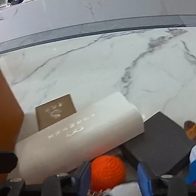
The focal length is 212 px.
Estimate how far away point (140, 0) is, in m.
1.480
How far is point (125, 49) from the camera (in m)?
0.467
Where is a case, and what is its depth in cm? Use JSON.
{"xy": [79, 137], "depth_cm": 23.7}
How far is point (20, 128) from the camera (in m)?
0.344
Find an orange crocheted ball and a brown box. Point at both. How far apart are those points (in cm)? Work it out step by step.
Orange crocheted ball: pixel (107, 171), depth ≈ 21.8 cm
Brown box: pixel (55, 113), depth ≈ 28.9 cm
Gap in the image plane ≈ 9.8 cm
Depth gap = 28.9 - 21.8 = 7.1 cm
Distance = sqrt(gap in the image plane^2 + depth gap^2) = sqrt(9.8^2 + 7.1^2) = 12.1 cm
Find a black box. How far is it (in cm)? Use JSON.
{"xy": [158, 146], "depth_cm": 24.1}
